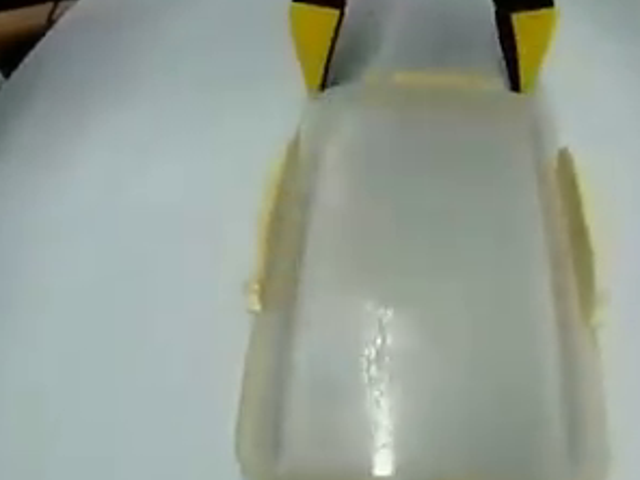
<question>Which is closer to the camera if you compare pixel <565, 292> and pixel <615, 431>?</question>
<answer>Pixel <615, 431></answer>
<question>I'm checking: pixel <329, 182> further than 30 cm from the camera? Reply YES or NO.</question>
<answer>NO</answer>
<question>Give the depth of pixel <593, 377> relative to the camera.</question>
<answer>Approximately 12 cm</answer>
